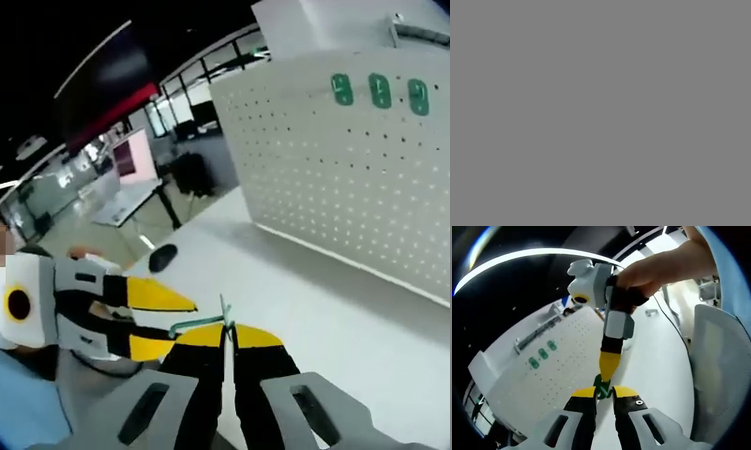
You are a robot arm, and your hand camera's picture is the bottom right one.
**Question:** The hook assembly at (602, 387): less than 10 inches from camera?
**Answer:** yes

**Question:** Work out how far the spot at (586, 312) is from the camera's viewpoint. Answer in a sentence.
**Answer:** The spot at (586, 312) has a depth from the camera of 21.8 inches.

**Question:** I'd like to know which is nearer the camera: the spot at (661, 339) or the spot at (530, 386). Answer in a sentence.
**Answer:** Looking at the spot at (661, 339) and the spot at (530, 386), what sits nearer the lens is the spot at (530, 386).

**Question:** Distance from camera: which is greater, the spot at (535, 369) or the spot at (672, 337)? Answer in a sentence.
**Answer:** Of the two, the spot at (535, 369) and the spot at (672, 337), the farther is the spot at (672, 337).

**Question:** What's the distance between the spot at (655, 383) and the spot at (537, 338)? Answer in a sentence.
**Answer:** The straight-line distance between the spot at (655, 383) and the spot at (537, 338) is 119.6 inches.

